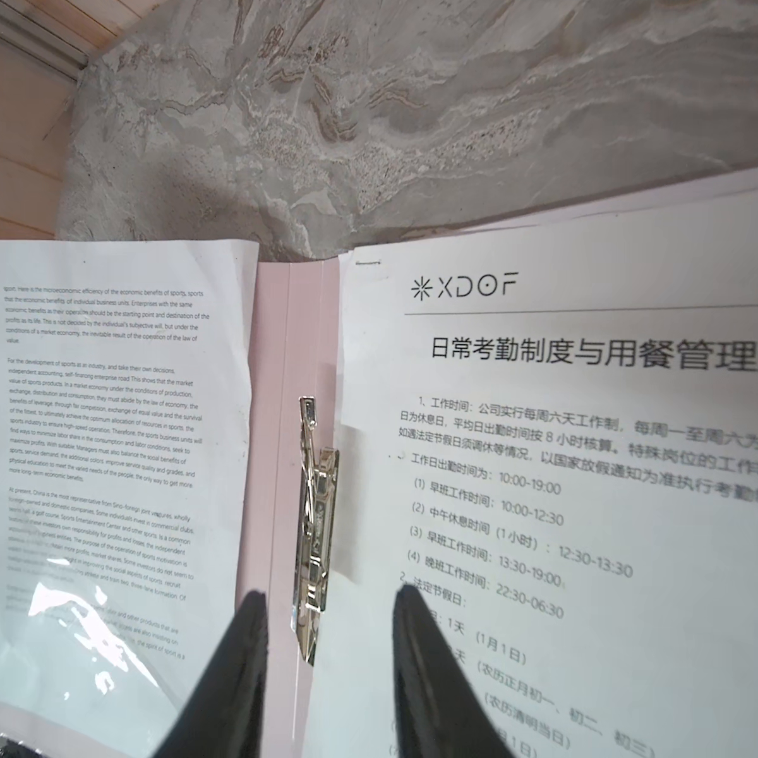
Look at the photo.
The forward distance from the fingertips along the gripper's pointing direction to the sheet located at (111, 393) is 17.4 cm.
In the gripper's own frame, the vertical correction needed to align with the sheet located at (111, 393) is 4.4 cm down.
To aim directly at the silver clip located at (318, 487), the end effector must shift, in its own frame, down.
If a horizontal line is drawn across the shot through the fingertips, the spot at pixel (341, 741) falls below it.
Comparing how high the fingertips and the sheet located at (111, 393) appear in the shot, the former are lower.
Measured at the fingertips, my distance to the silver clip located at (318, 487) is 11.9 cm.
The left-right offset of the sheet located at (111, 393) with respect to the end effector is 12.9 cm left.
